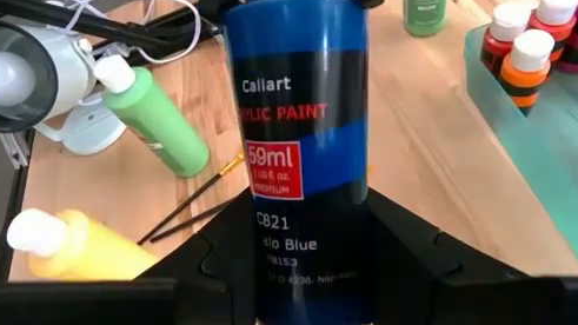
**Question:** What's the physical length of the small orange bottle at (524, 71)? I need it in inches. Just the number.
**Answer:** 2.4

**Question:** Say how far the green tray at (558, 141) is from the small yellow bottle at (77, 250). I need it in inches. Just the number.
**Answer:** 16.3

